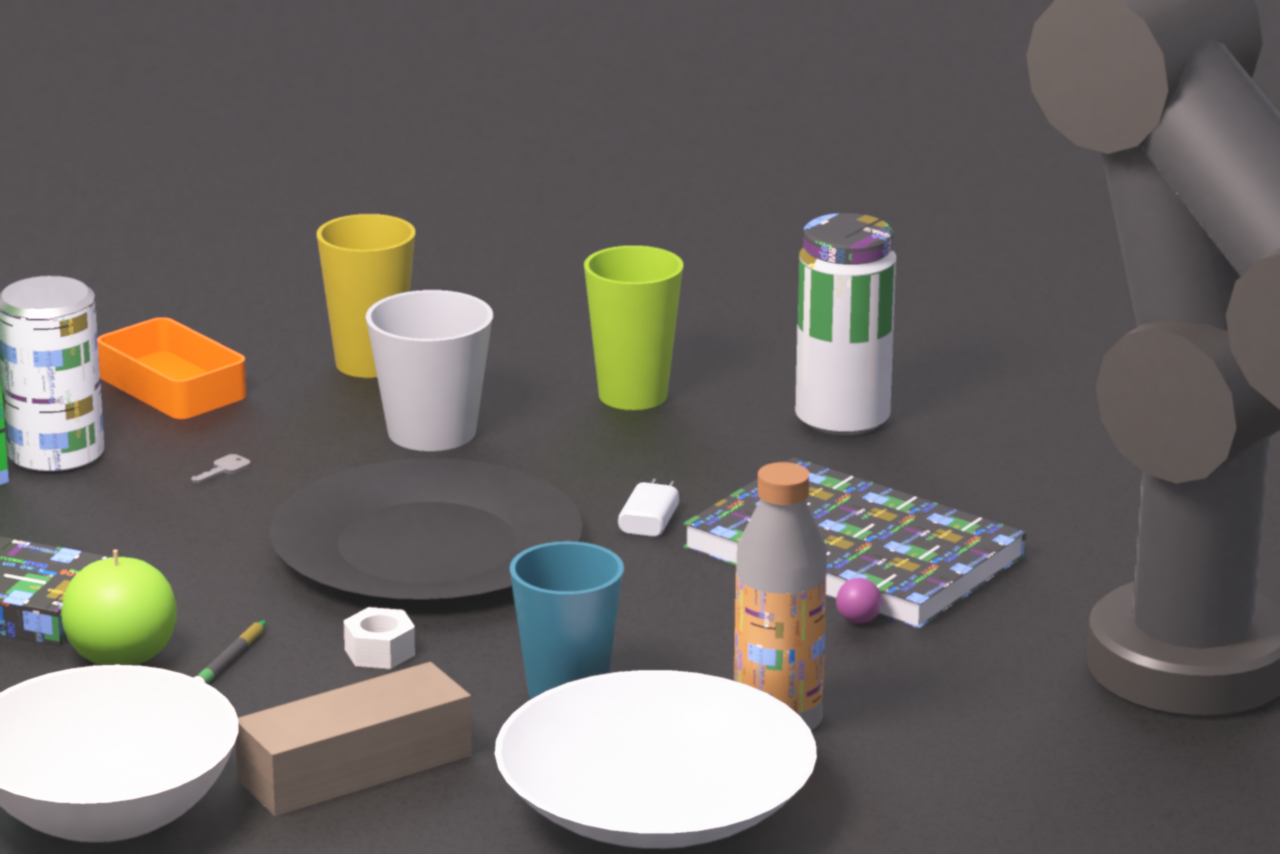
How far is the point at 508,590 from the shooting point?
2.363m

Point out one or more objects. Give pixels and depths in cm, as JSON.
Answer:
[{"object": "jar", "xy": [845, 324], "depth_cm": 253.4}, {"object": "ball", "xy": [859, 600], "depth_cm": 230.7}]

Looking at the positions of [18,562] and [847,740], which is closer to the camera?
[847,740]

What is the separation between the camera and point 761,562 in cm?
215.1

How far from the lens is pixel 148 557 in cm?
240.3

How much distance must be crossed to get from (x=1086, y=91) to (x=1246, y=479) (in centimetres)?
25.6

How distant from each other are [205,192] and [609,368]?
1.737ft

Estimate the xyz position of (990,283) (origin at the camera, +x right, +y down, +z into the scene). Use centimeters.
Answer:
(26.9, -11.0, 282.3)

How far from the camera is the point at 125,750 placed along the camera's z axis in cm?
215.6

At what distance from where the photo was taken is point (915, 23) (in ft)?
11.071

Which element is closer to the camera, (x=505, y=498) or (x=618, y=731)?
(x=618, y=731)

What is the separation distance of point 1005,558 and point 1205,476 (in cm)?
26.6

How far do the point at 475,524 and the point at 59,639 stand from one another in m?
0.301

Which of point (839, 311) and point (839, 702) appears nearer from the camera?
point (839, 702)

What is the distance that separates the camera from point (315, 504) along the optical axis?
244.6 centimetres

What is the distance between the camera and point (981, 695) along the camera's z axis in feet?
7.355

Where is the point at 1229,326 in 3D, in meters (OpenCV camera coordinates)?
(0.326, -0.056, 2.034)

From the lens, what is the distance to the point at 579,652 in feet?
7.223
